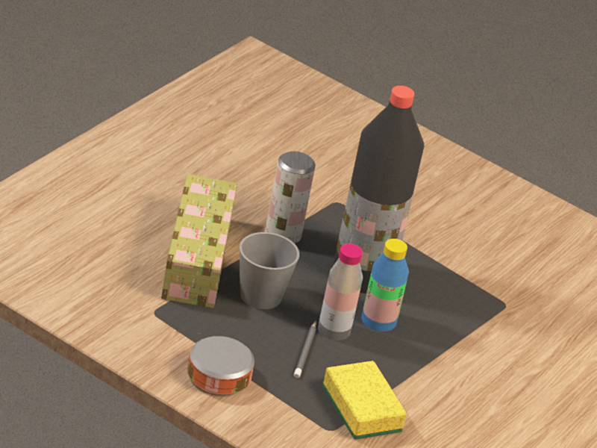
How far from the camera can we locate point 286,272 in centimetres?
303.0

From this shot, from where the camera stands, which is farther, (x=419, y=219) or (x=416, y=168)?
(x=419, y=219)

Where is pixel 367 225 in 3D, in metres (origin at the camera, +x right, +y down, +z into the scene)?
(0.095, 0.003, 3.069)

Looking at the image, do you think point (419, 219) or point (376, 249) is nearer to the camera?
point (376, 249)

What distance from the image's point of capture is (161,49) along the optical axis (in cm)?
530.5

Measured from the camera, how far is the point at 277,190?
314.7 cm

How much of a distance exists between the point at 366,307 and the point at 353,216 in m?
0.13

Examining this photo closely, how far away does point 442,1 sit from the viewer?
5.70 metres

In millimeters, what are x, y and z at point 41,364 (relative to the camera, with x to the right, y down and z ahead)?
(-497, 272, 4324)

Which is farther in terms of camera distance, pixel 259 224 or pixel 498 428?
pixel 259 224

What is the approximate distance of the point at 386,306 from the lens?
304.7 centimetres

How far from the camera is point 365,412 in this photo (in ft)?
9.45

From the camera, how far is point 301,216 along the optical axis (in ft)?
10.40

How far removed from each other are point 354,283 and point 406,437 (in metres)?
0.22

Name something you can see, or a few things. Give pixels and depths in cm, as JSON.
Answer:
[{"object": "cup", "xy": [266, 268], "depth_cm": 301.4}, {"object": "bottle", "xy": [382, 181], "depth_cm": 302.3}]

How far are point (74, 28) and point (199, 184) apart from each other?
87.59 inches

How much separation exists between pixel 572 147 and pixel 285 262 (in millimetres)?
2273

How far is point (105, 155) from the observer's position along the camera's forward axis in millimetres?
3306
